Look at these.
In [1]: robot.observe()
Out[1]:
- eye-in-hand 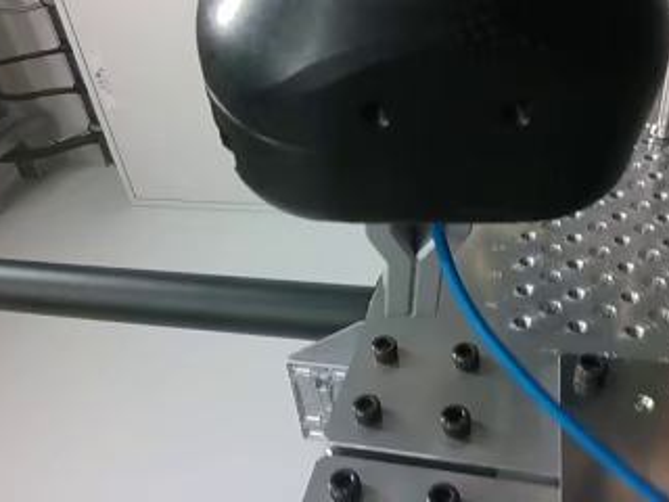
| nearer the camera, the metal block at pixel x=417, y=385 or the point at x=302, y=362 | the metal block at pixel x=417, y=385 |
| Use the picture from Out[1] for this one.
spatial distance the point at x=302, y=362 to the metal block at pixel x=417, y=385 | 6.0 cm |
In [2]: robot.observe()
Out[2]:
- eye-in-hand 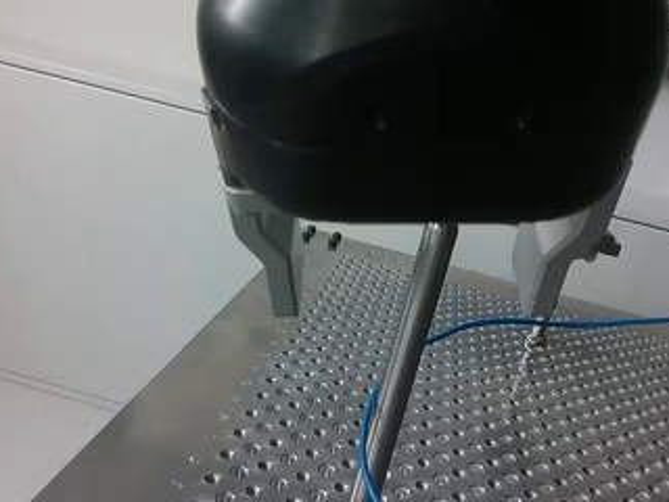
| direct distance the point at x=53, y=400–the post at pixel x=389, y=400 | 135.4 cm |
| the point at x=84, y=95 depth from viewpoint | 118.8 cm |
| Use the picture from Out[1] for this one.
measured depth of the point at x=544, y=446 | 19.4 cm |
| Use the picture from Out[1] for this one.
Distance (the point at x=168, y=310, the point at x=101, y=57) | 134.2 cm |
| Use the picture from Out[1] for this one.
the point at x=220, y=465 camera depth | 104.5 cm |
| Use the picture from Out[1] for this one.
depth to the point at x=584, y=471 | 18.1 cm |
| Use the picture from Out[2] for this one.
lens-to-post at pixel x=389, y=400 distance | 23.6 cm |
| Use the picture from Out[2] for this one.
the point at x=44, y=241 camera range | 130.1 cm |
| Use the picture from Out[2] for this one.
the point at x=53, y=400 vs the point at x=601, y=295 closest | the point at x=601, y=295 |
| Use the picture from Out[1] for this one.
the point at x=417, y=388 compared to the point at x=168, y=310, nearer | the point at x=417, y=388 |
